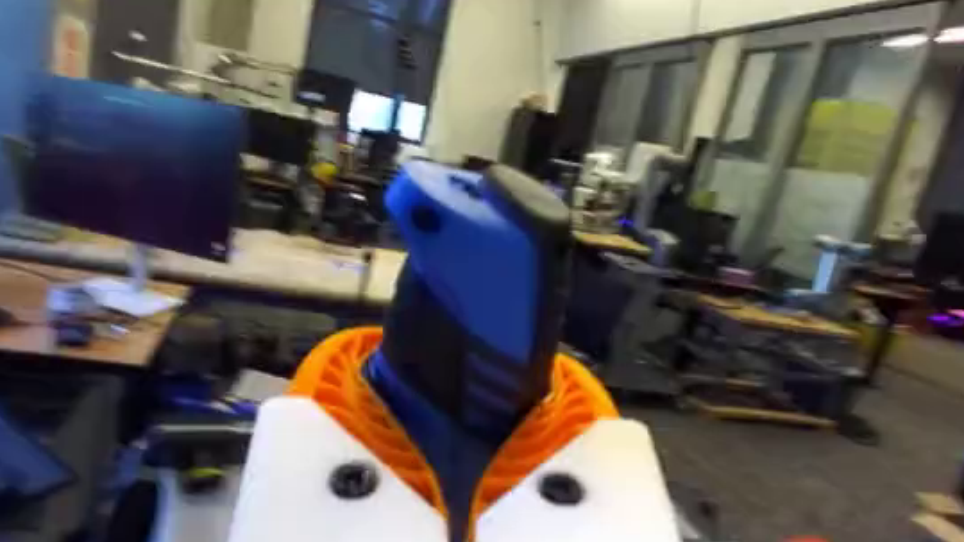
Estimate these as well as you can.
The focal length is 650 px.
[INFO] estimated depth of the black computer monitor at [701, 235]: 435.6 cm
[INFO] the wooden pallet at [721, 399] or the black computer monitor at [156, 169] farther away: the wooden pallet
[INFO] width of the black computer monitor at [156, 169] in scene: 34.1 cm
